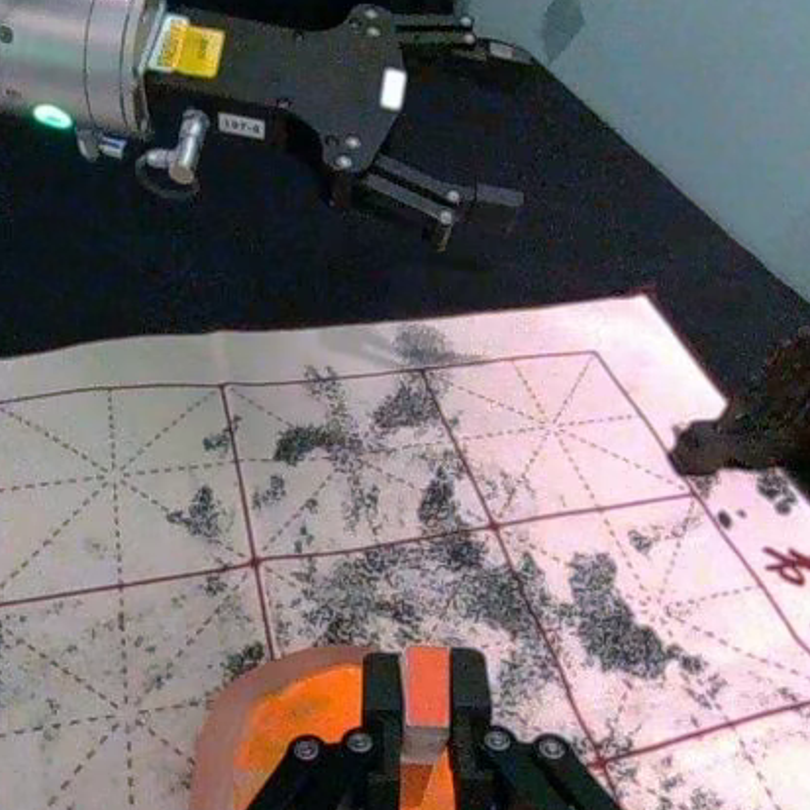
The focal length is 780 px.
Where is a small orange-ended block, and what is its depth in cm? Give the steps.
Pixel: (426, 663)
Edge pixels: (424, 647), (427, 763)
Size in pixels = sqrt((427 - 424)**2 + (763 - 647)**2) = 116 px
Real size ~ 2.3 cm
Depth = focal length * real size / size in pixels = 780 * 2.3 / 116 = 15.5 cm
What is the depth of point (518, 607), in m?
0.293
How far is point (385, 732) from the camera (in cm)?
14.7
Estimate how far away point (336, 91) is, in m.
0.289
